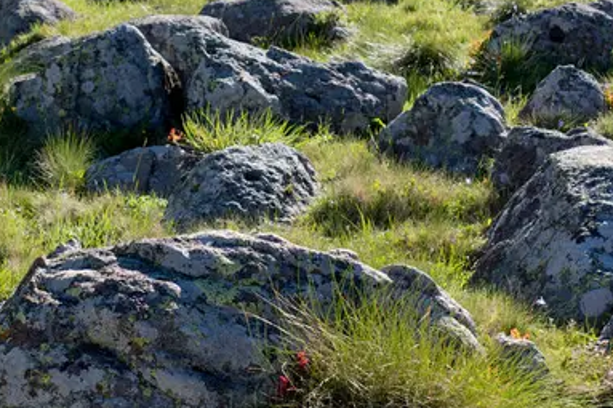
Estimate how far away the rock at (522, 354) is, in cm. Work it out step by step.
Edges: (497, 337), (548, 369)
Actual size ≈ 31.3 cm
Size in pixels = √((548 − 497)² + (369 − 337)²) = 60 px
Focal length ≈ 1080 px
Distance = focal length × actual size / size in pixels = 1080 × 31.3 / 60 = 563.4 cm
